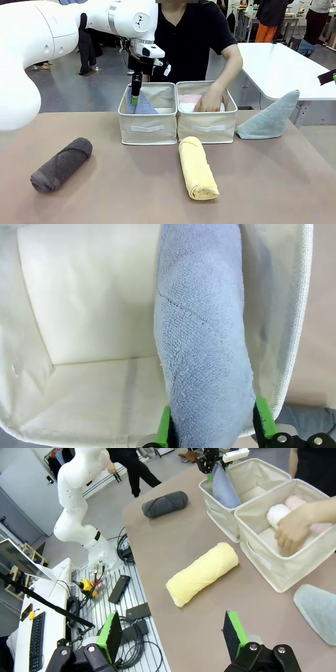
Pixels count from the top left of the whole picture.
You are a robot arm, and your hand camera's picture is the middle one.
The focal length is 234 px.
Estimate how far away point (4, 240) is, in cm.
17.6
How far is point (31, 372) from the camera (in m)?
0.24
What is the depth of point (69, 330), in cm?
27.3
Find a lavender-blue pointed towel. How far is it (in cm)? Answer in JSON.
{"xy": [204, 346], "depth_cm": 12.4}
